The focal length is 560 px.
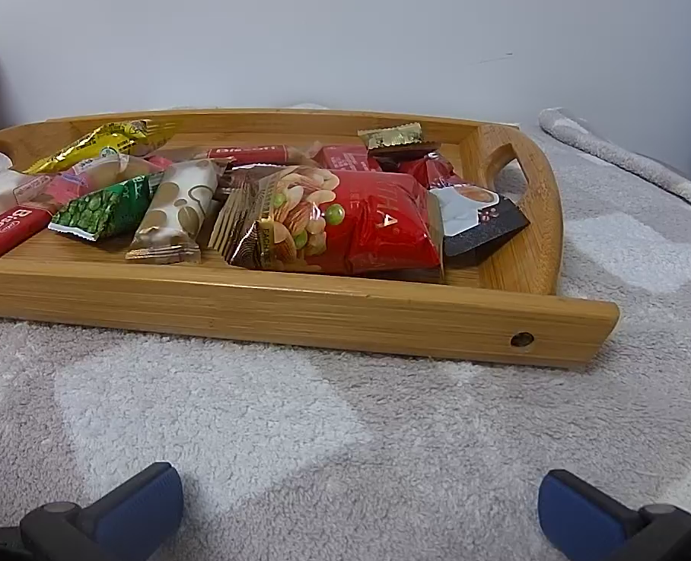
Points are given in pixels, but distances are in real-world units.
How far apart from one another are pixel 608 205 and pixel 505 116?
0.325 meters

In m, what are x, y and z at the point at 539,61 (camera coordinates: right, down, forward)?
(0.221, -0.258, 0.598)

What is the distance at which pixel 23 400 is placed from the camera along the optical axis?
176 millimetres

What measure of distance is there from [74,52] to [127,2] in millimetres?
101

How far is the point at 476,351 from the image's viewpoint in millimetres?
186

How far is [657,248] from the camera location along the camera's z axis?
289 millimetres

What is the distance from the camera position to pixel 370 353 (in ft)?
0.644

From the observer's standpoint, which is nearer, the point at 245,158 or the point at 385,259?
the point at 385,259

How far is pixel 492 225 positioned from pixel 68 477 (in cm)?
18.2

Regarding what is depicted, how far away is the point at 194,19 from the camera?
0.617 meters

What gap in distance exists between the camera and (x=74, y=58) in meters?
0.648

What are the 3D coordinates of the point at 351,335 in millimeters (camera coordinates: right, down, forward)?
(2, 18, 190)

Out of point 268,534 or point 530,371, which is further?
point 530,371

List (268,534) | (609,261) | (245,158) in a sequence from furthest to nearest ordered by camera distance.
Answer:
(245,158) > (609,261) > (268,534)

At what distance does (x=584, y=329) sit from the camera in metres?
0.176

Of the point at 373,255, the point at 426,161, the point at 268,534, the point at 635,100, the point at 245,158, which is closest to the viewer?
the point at 268,534

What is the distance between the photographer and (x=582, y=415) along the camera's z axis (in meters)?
0.171

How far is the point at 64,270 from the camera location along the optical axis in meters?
0.195

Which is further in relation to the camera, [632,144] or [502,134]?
[632,144]

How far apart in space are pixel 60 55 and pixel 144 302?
62.8cm

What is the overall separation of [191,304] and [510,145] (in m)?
0.206

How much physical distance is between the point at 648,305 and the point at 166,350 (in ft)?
0.676

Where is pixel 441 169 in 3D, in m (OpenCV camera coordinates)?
(0.051, -0.060, 0.298)
